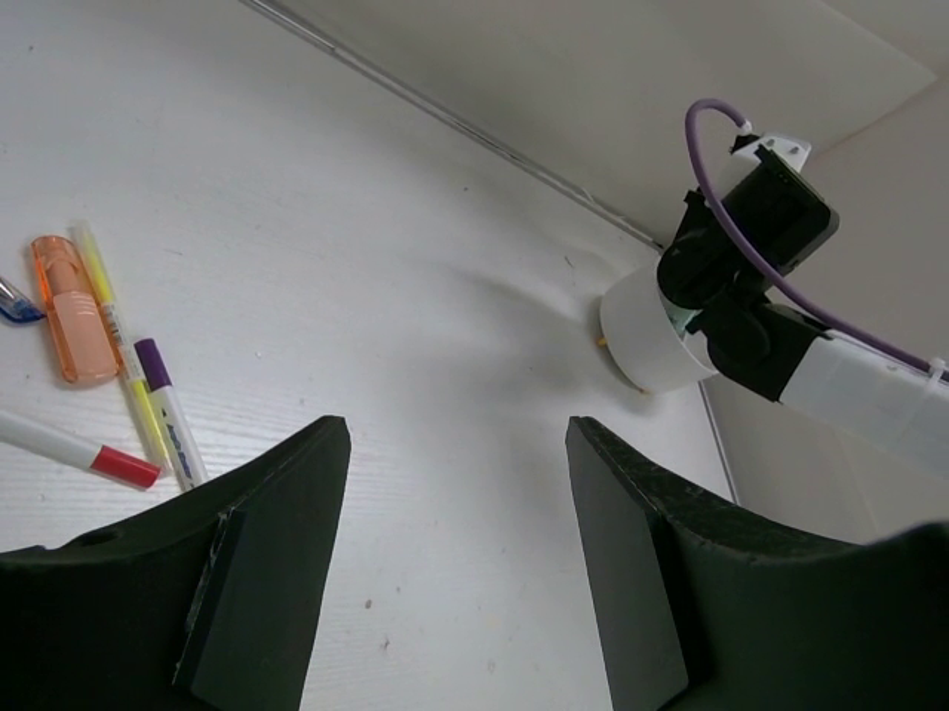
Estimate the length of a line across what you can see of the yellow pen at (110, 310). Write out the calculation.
Real size ≈ 15.1 cm
Endpoints: (80, 221), (163, 468)
Apparent size = √((163 - 80)² + (468 - 221)²) = 261 px
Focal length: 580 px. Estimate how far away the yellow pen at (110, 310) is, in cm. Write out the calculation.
Depth = focal length × real size / apparent size = 580 × 15.1 / 261 = 33.6 cm
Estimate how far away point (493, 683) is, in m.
0.401
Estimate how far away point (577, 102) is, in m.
0.692
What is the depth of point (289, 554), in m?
0.104
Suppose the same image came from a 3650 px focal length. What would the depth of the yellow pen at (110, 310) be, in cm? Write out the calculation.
Depth = focal length × real size / apparent size = 3650 × 15.1 / 261 = 211.2 cm
